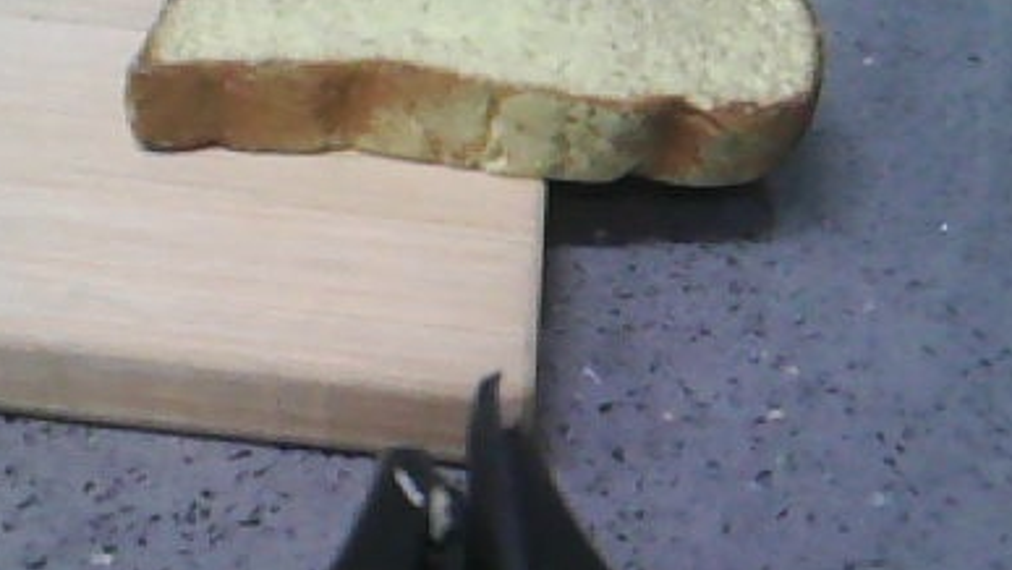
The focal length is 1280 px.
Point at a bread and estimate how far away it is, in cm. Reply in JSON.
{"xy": [524, 35], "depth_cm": 27.2}
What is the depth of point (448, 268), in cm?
22.8
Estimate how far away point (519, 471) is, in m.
0.10
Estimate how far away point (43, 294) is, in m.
0.21
